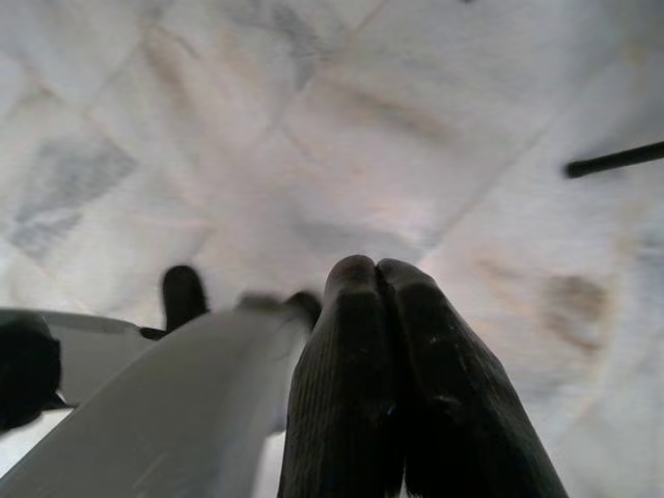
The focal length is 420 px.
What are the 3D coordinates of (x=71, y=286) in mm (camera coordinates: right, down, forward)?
(-436, 65, 688)

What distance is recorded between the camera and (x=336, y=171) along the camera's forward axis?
65.4cm

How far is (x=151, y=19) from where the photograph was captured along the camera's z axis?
700mm

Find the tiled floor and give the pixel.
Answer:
(342, 135)

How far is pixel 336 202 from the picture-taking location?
65.3 centimetres

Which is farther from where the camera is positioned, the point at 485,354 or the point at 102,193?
the point at 102,193

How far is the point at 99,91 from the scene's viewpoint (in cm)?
70.4

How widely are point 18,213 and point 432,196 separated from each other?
2.269ft

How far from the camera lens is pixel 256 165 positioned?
0.664 m

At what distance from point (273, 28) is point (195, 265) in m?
0.403

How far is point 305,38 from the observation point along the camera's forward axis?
667 millimetres

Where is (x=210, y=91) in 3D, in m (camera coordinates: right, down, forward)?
(-0.202, -0.254, 0.677)

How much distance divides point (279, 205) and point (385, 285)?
1.941ft

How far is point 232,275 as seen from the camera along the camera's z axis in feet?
2.168

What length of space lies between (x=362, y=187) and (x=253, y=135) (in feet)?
0.635

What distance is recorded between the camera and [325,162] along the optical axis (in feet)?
2.153

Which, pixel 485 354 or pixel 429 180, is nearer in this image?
pixel 485 354
